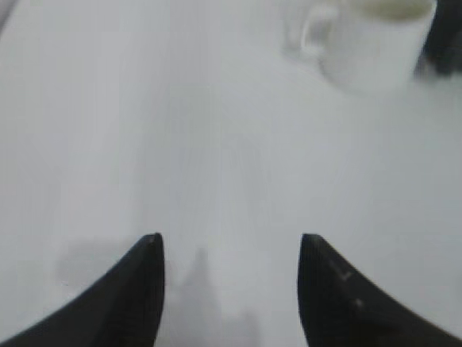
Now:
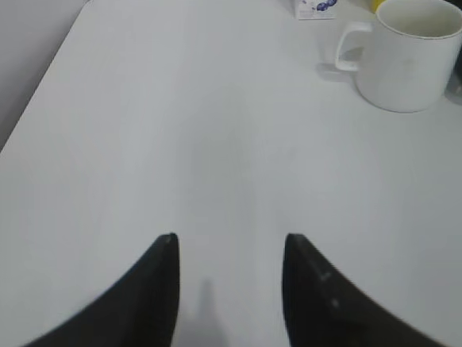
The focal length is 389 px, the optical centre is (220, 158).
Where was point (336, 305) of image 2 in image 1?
on the gripper
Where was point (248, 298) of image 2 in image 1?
[216, 329]
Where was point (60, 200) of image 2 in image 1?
[11, 229]
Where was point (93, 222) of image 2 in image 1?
[48, 253]
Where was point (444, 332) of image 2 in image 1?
out of view
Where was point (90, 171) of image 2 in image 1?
[42, 193]
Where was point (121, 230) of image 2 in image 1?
[80, 260]
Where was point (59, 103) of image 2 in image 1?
[3, 113]
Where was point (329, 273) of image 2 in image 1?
on the gripper
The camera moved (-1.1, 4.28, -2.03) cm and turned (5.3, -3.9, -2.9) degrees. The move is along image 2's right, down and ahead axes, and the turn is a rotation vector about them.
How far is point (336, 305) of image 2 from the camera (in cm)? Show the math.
Match in image 1: it moves with the camera, so can't triangulate
Depth by eye ≈ 7.9 cm
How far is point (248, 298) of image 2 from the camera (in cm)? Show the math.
Match in image 1: (216, 329)
Lens distortion: small
With the camera's turn undone = (216, 329) rotated by (-5.3, 3.9, 2.9) degrees = (233, 374)
Parallax in y = 374 - 298 = 76 px
Pixels from centre = 374 - 158 = 216 px
Depth = (focal length * move down - pixels from centre * move ahead) / parallax = (389 * 4.28 - 216 * (-2.03)) / 76 = (1664.92 - (-438.48)) / 76 = 2103.4 / 76 = 27.7 cm
